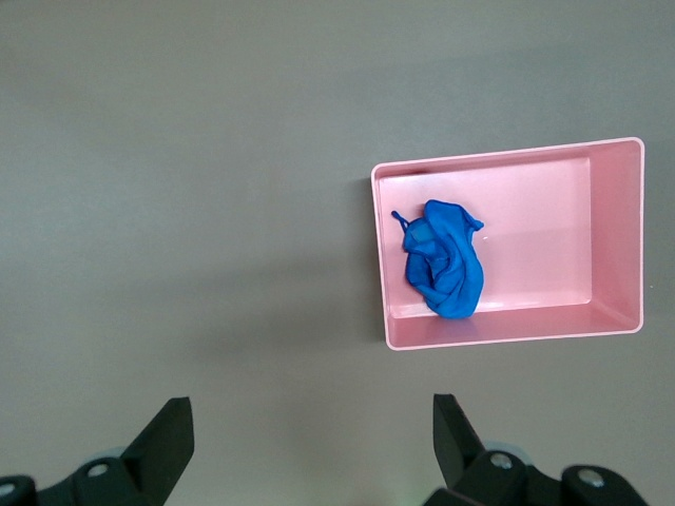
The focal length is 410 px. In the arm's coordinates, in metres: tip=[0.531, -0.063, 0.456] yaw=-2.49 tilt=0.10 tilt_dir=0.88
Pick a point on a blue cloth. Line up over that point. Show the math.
Blue cloth: pixel (444, 269)
Where the gripper would land: (358, 251)
Error right in the picture ~ 0.123 m
Error up in the picture ~ -0.021 m
Picture right, in the arm's axes = (cos(yaw), sin(yaw)) = (cos(-2.49), sin(-2.49)) = (-0.795, -0.606)
Picture up, in the arm's axes = (-sin(yaw), cos(yaw)) = (0.606, -0.795)
Move = error right * picture right + error up * picture up = 0.123 * (-0.795, -0.606) + (-0.021) * (0.606, -0.795) = (-0.111, -0.058) m
Target = tip + move = (0.531, -0.063) + (-0.111, -0.058) = (0.420, -0.121) m
Distance to move = sqrt((-0.111)**2 + (-0.058)**2) = 0.125 m
Lined up to begin with (within 0.02 m)? 0.125 >= 0.02, so no
